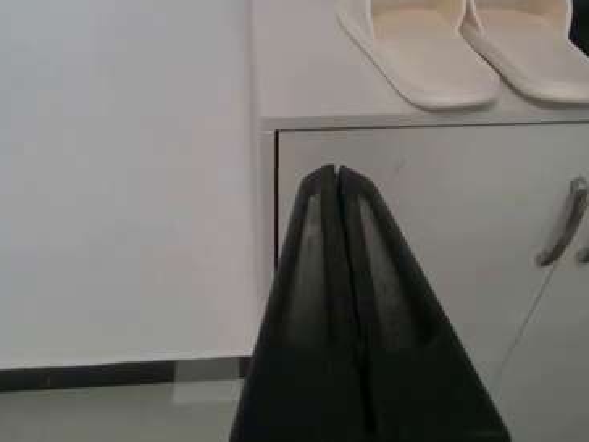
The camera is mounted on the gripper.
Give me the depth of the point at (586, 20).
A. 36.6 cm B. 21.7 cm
A.

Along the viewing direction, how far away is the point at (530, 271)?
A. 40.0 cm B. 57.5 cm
A.

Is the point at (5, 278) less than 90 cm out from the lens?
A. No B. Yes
B.

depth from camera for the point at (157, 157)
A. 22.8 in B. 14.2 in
A.

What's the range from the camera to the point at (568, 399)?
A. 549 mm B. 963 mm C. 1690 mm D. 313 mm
A.

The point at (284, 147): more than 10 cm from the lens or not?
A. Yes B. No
A.

